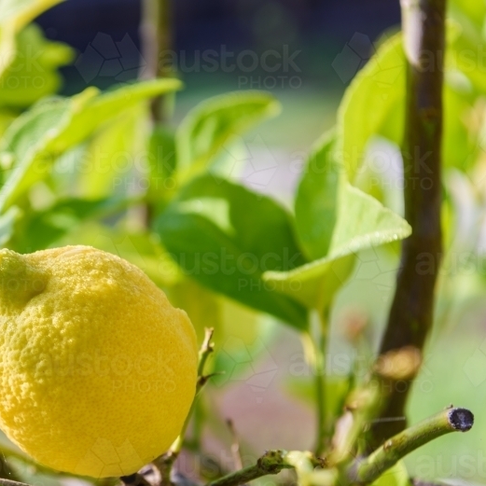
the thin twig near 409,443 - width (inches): 0.3
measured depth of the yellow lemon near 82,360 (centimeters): 40.1
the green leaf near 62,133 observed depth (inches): 19.7
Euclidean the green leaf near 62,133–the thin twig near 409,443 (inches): 6.8
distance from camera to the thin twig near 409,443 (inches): 15.9
